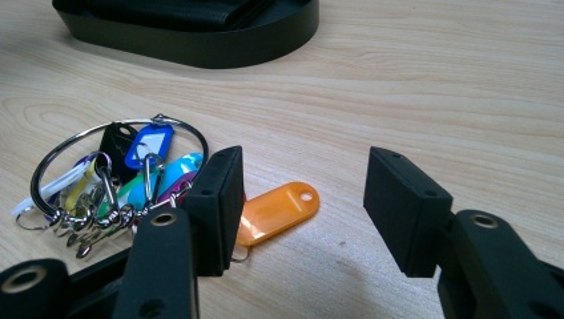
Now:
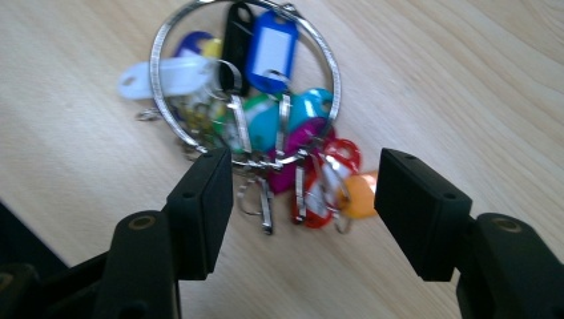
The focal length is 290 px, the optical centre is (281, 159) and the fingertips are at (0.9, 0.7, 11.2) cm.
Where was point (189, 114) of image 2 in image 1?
[70, 205]
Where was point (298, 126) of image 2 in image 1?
[174, 183]
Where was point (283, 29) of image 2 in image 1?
[161, 131]
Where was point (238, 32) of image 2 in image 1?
[118, 138]
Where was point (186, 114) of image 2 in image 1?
[67, 205]
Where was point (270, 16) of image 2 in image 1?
[150, 128]
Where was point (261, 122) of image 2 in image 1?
[137, 191]
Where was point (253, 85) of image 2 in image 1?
[130, 168]
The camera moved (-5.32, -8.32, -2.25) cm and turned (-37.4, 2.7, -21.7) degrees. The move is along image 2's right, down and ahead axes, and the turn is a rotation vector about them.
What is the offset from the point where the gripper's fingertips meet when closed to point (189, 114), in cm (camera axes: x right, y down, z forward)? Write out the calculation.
In image 1: (70, 205)
Lens distortion: small
With the camera's turn undone = (70, 205) rotated by (37.4, -2.7, 21.7) degrees = (33, -113)
Shift in y = -113 - 114 = -227 px
Pixels from centre = -113 - 159 = -272 px
Depth = (focal length × move down - pixels from centre × move ahead) / shift = (290 × (-8.32) - (-272) × (-2.25)) / (-227) = (-2412.8 - 612) / (-227) = -3024.8 / (-227) = 13.3 cm
Right of the camera = (x - centre x) × depth / focal length = (189 - 281) × 13.3 / 290 = -4.2 cm
Down from the camera = (y - centre y) × depth / focal length = (114 - 159) × 13.3 / 290 = -2.1 cm
Offset = (right, down, depth) - fingertips = (-4.2, -2.1, 13.3) - (0.9, 0.7, 11.2) = (-5.1, -2.8, 2.1) cm
If I closed now, would that point be between the fingertips? no
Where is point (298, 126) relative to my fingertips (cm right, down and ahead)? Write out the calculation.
In image 1: (174, 183)
Lens distortion: small
With the camera's turn undone = (174, 183) rotated by (37.4, -2.7, 21.7) degrees = (171, -86)
Shift in y = -86 - 126 = -212 px
Pixels from centre = -86 - 159 = -245 px
Depth = (focal length × move down - pixels from centre × move ahead) / shift = (290 × (-8.32) - (-245) × (-2.25)) / (-212) = (-2412.8 - 551.25) / (-212) = -2964.05 / (-212) = 14.0 cm
Right of the camera = (x - centre x) × depth / focal length = (298 - 281) × 14.0 / 290 = 0.8 cm
Down from the camera = (y - centre y) × depth / focal length = (126 - 159) × 14.0 / 290 = -1.6 cm
Offset = (right, down, depth) - fingertips = (0.8, -1.6, 14.0) - (0.9, 0.7, 11.2) = (-0.1, -2.3, 2.8) cm
If I closed now, would that point be between the fingertips? no
